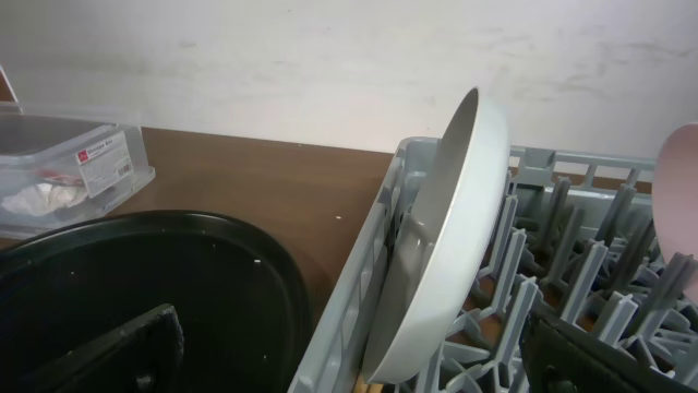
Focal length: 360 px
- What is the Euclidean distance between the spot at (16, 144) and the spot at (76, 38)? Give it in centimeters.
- 27 cm.
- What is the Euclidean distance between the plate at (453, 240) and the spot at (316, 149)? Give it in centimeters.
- 54 cm.
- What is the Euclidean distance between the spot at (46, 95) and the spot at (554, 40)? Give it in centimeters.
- 104 cm.
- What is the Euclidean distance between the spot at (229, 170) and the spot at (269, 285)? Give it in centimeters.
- 29 cm.
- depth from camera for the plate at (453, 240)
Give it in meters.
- 0.14 m.
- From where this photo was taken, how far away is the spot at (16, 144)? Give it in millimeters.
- 594 mm.
